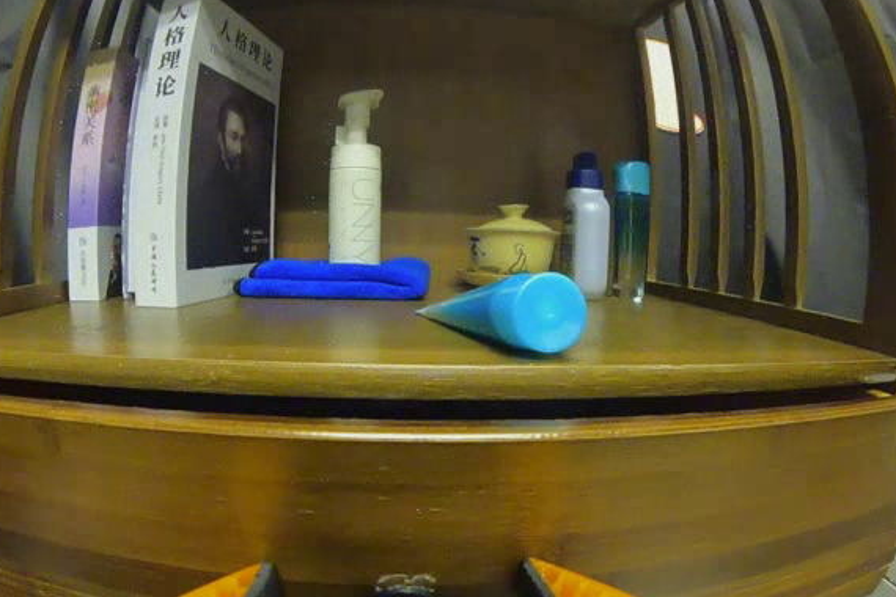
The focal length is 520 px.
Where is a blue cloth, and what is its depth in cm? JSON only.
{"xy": [285, 275], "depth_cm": 37.8}
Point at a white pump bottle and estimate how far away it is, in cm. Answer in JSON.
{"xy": [354, 157], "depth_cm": 39.8}
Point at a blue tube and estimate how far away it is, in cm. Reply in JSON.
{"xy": [522, 311], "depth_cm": 18.6}
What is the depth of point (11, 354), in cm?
17.9
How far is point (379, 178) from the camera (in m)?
0.413
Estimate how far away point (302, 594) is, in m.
0.144
